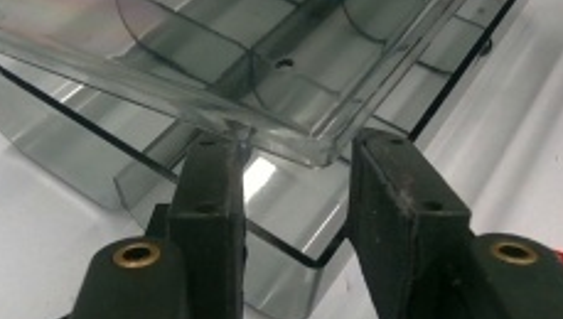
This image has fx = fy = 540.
In the actual world, the point at (433, 67) is how far from the point at (458, 45) (centimetres)? A rough figure will do. 2
In the actual world, the point at (500, 62) is how far from the point at (232, 293) (centimetres)? A rough figure will do. 18
In the actual world, the point at (377, 35) is how far from the point at (374, 195) (centimetres)? A rough figure will do. 14
Can you tell how far the point at (377, 35) is from the camera (centimetres)? A rough figure will do. 22
